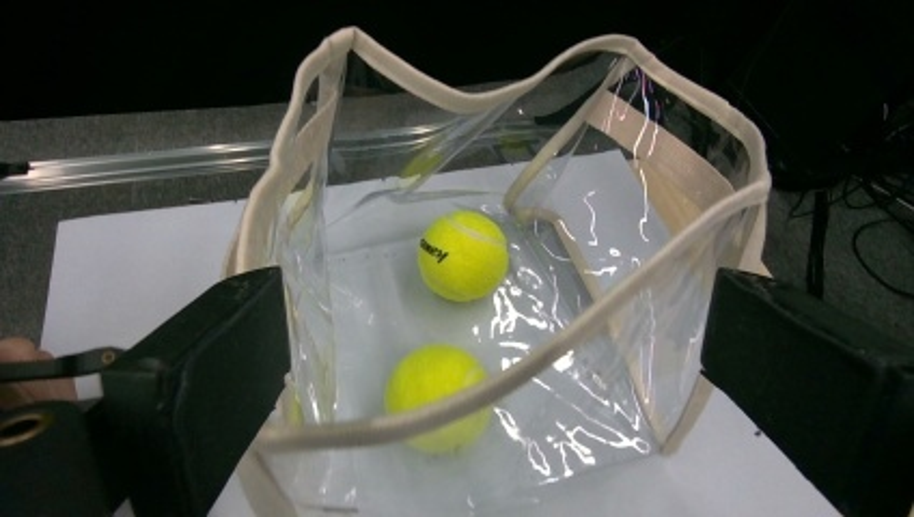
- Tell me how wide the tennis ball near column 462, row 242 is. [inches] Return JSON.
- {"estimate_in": 2.5}
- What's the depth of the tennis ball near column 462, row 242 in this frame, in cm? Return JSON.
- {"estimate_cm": 32.8}
